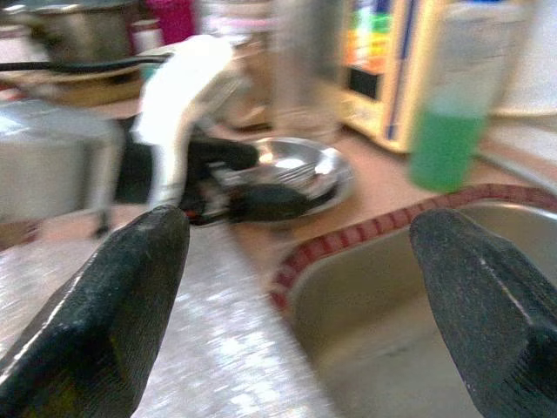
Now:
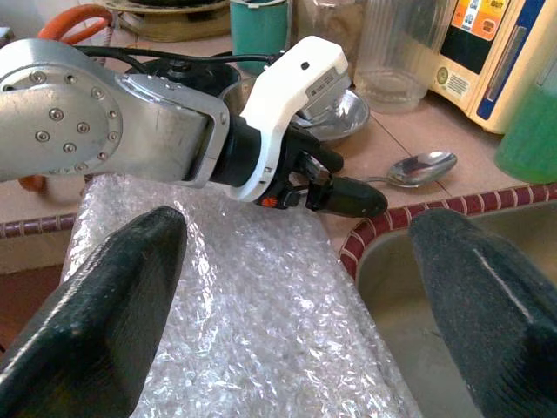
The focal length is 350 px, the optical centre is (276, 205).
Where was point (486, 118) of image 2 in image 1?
[393, 141]
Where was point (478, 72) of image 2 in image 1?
[378, 102]
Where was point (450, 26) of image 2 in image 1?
[344, 65]
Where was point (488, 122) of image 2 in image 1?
[395, 144]
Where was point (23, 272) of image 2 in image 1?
out of view
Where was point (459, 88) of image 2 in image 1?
[365, 117]
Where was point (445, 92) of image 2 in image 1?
[353, 123]
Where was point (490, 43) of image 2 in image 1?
[382, 76]
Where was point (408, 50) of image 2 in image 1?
[315, 89]
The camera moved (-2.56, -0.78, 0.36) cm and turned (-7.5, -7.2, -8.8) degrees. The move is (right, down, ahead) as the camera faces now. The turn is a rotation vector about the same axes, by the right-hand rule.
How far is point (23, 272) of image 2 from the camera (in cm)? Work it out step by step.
In image 1: out of view, so can't triangulate
Depth ≈ 45.0 cm
